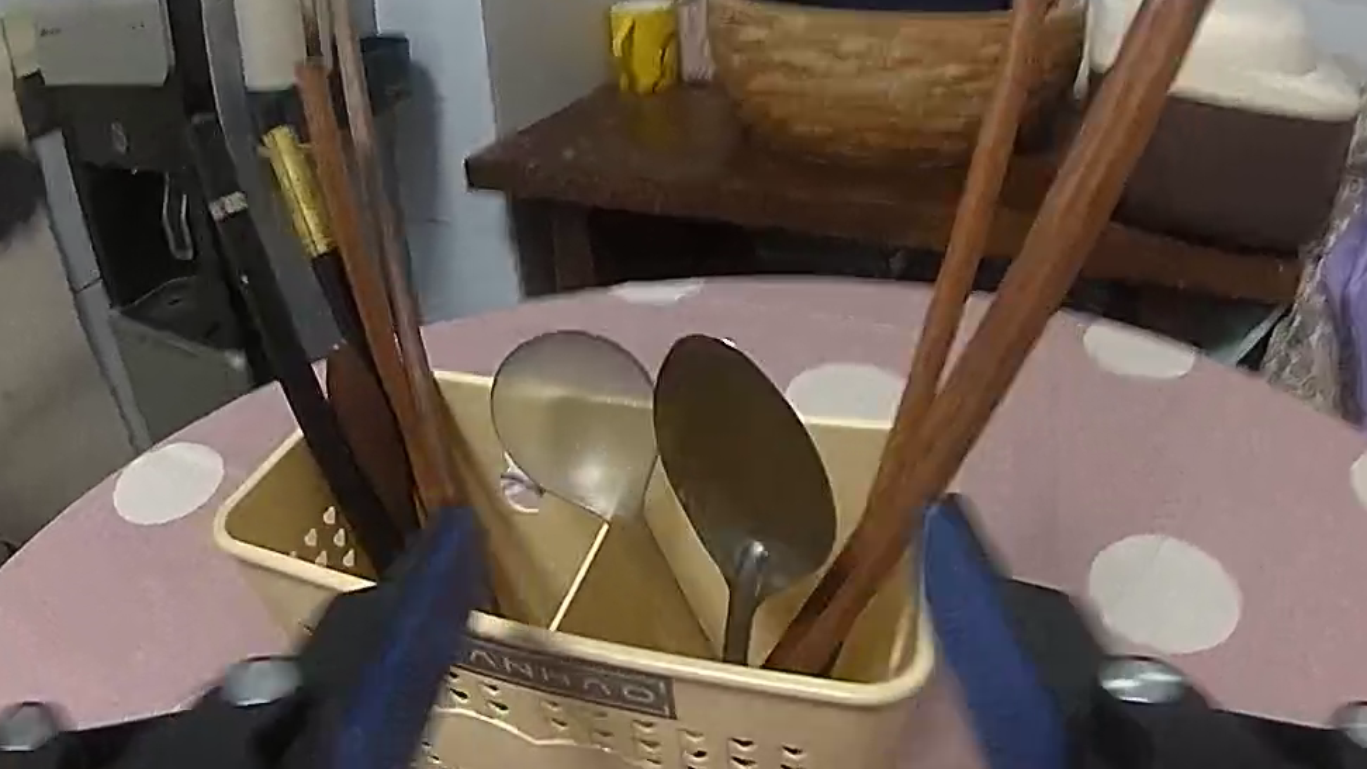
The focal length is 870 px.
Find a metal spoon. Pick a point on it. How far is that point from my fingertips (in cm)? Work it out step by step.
Where the fingertips would meet: at (706, 527), depth ≈ 12.9 cm
Metal spoon: at (740, 457), depth ≈ 14.1 cm
Forward = object depth - fingertip depth = 14.1 - 12.9 = 1.2 cm
Right of the fingertips ≈ 0.6 cm
Down from the fingertips ≈ -0.9 cm
Distance = √(forward² + right² + down²) = √(1.2² + 0.6² + (-0.9)²) = 1.6 cm
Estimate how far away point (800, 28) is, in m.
0.70
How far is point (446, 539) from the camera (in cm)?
11.0
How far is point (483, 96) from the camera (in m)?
0.90
